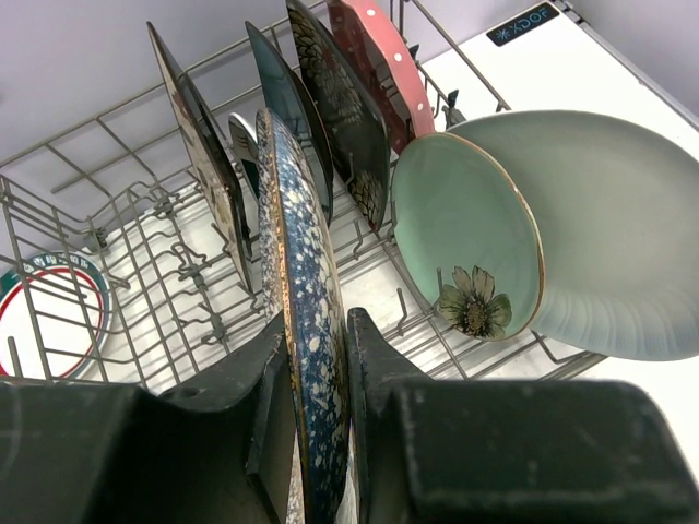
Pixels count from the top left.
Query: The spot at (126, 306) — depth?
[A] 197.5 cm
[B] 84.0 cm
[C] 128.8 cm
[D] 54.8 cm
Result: [D]
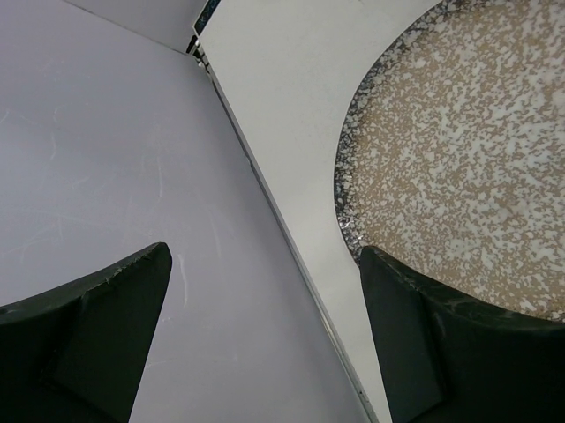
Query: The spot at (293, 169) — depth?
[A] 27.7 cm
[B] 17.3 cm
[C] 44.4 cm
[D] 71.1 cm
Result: [C]
